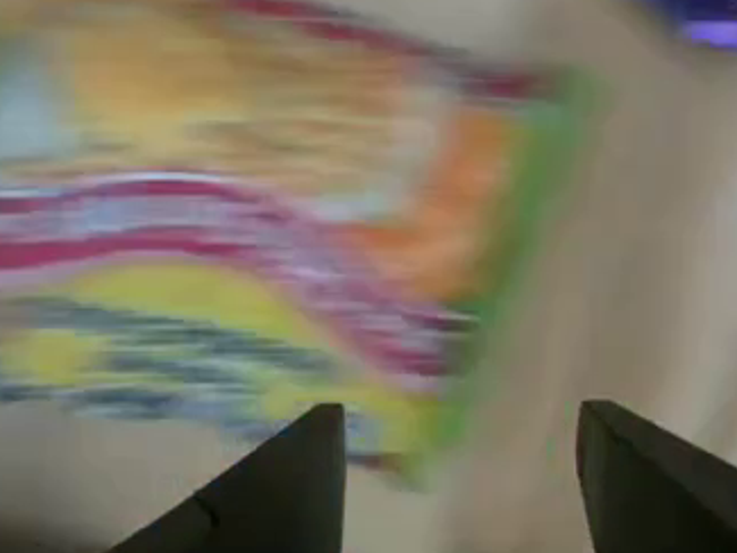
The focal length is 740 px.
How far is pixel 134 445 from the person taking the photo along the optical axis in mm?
204

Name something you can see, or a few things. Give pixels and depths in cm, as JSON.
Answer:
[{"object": "green-edged noodle packet", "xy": [221, 234], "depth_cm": 14.8}]

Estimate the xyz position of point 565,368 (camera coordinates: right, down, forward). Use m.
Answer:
(0.056, 0.026, 0.206)

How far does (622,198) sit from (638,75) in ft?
0.10

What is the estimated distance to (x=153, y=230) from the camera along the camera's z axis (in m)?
0.15

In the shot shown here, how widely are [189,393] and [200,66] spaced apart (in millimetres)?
67

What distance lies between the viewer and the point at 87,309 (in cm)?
14.7

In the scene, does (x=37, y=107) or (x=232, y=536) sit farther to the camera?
(x=37, y=107)

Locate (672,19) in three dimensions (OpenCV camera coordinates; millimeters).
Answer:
(76, -65, 183)

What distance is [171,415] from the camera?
16.2 centimetres

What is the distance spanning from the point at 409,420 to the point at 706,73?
118mm

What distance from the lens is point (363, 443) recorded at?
0.17 m

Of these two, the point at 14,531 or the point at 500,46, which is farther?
the point at 14,531

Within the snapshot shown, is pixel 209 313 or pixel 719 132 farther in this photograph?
pixel 719 132

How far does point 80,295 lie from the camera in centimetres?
14.7

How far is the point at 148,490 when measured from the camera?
20.7 cm

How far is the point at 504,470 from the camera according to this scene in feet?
0.70

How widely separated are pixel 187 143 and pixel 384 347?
6.0cm
